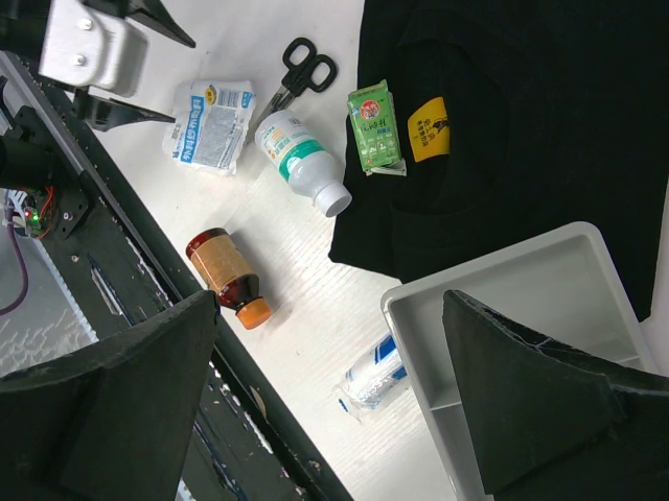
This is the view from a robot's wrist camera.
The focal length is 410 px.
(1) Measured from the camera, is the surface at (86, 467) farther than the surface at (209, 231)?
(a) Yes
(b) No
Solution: b
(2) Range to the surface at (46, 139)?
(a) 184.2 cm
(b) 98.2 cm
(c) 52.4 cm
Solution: c
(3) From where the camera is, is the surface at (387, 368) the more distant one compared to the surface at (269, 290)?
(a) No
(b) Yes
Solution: a
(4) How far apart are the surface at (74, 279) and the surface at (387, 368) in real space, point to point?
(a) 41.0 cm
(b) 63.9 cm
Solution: a
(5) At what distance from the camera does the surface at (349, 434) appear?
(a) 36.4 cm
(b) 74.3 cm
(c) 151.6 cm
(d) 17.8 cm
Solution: a
